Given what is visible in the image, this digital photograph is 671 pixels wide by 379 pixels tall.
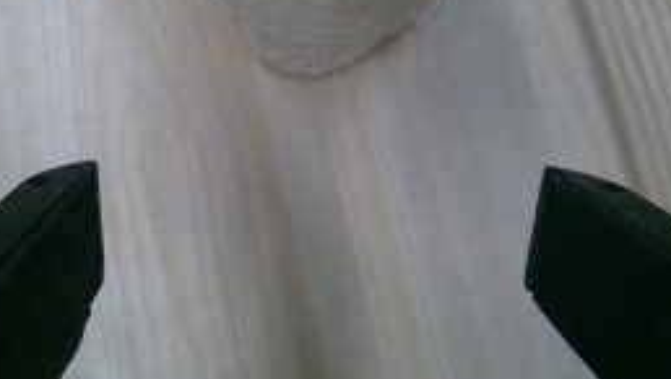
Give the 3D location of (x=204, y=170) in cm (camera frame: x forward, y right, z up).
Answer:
(16.6, -3.9, 0.6)

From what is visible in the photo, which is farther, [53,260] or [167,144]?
[167,144]

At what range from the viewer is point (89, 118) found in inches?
6.43

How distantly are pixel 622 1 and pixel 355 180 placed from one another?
0.327ft

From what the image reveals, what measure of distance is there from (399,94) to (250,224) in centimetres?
5.9

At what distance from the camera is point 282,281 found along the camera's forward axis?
0.166 meters

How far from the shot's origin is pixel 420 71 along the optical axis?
174mm

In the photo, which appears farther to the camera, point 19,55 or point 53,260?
point 19,55

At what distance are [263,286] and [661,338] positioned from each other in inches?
4.27

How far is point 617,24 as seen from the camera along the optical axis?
0.181m

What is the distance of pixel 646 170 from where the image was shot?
7.04 inches

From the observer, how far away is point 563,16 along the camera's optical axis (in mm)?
180

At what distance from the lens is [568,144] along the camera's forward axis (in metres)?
0.177

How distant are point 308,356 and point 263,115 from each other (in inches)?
2.82

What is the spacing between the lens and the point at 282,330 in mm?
165

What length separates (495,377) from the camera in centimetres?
17.0

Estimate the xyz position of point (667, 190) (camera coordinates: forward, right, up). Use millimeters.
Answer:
(179, 96, 0)

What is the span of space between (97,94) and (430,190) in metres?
0.105

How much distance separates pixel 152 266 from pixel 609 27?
15.6 cm

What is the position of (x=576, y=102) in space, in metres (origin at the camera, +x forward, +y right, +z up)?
(0.178, 0.071, 0.027)

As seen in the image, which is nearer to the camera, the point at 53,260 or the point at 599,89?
the point at 53,260
